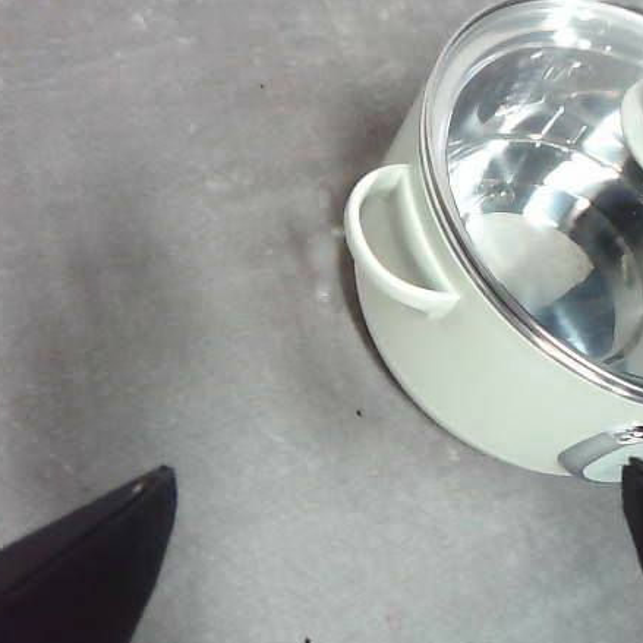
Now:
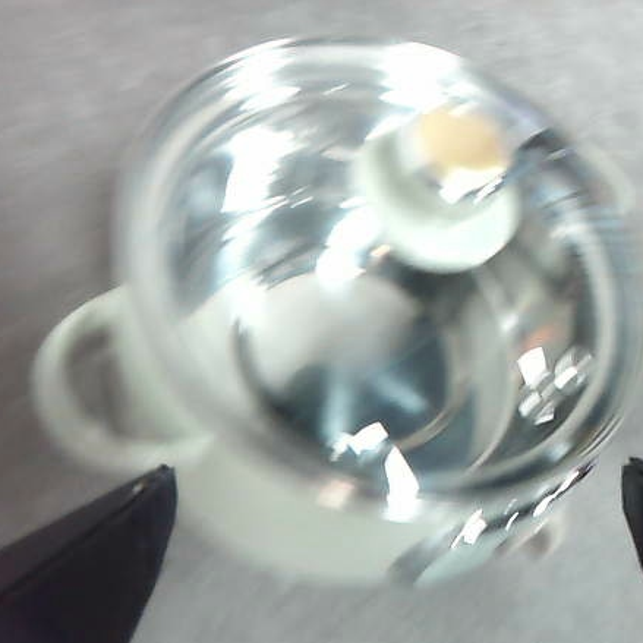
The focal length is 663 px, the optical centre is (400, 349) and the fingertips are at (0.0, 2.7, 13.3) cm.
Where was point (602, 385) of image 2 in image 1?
out of view
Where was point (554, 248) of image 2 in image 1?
out of view
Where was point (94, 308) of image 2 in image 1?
[388, 171]
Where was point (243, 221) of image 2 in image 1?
[489, 144]
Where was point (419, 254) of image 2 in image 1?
out of view
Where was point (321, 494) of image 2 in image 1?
[545, 352]
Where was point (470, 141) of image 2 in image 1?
out of view
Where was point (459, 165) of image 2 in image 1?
out of view
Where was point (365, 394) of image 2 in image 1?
[547, 318]
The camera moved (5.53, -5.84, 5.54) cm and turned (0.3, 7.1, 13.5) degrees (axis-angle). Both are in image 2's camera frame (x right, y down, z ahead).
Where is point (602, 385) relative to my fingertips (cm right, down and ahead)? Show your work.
Match in image 1: out of view, so can't triangulate
Depth ≈ 30.1 cm
Right of the camera = (x - centre x) × depth / focal length = (602 - 400) × 30.1 / 663 = 9.2 cm
Down from the camera = (y - centre y) × depth / focal length = (385 - 349) × 30.1 / 663 = 1.6 cm
From the fingertips = (right, down, depth) - fingertips = (9.2, 1.6, 30.1) - (0.0, 2.7, 13.3) = (9.2, -1.1, 16.8) cm
If I closed now, would that point be between the fingertips? no
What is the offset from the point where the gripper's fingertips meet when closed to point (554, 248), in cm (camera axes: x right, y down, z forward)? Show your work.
Match in image 1: out of view, so can't triangulate
Depth ≈ 36.1 cm
Right of the camera = (x - centre x) × depth / focal length = (554 - 400) × 36.1 / 663 = 8.4 cm
Down from the camera = (y - centre y) × depth / focal length = (248 - 349) × 36.1 / 663 = -5.5 cm
From the fingertips = (right, down, depth) - fingertips = (8.4, -5.5, 36.1) - (0.0, 2.7, 13.3) = (8.4, -8.2, 22.8) cm
If I closed now, would that point be between the fingertips? no
